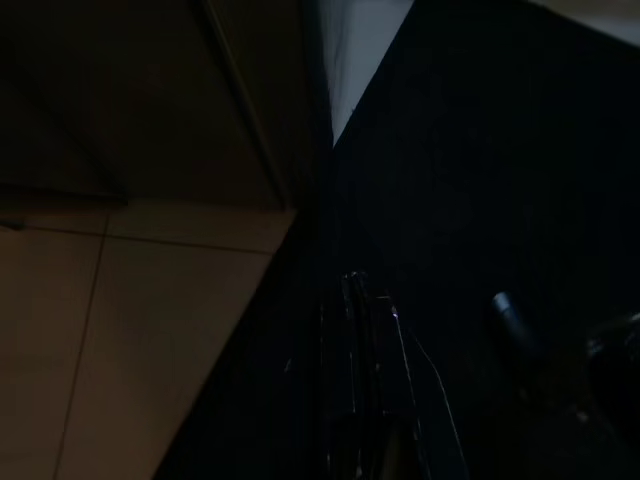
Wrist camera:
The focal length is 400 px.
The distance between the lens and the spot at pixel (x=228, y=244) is 75.7 centimetres.
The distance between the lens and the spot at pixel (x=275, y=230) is 74.2 centimetres.
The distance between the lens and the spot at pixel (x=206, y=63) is 29.2 centimetres.
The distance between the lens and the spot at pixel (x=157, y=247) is 77.2 centimetres.
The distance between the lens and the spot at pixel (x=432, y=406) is 6.6 centimetres.
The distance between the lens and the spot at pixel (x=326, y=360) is 7.4 centimetres.
